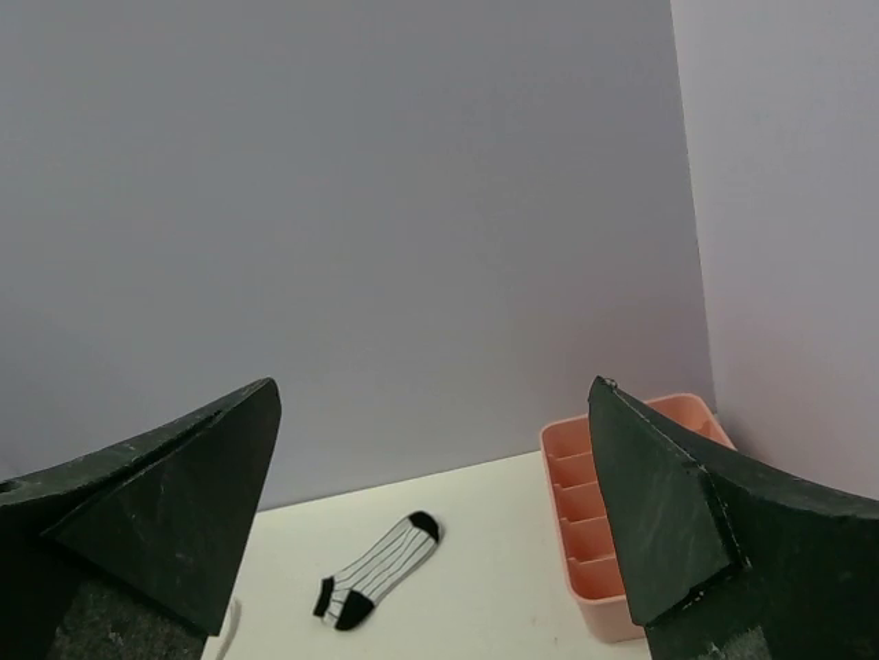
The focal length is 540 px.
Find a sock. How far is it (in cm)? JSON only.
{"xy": [355, 590], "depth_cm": 73.8}
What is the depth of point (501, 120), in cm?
66.5
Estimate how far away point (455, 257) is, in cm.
74.7
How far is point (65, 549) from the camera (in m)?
0.069
